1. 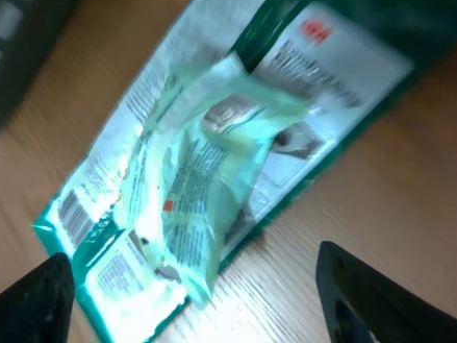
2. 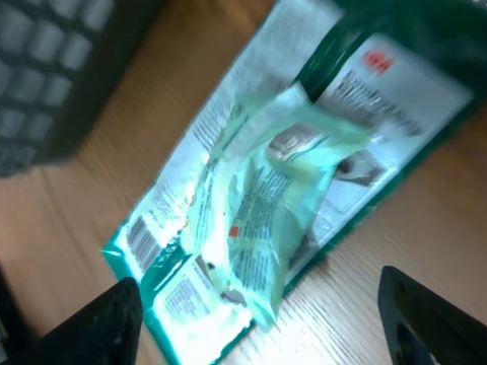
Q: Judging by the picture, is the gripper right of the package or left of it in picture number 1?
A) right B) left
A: B
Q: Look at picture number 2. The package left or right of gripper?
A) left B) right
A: B
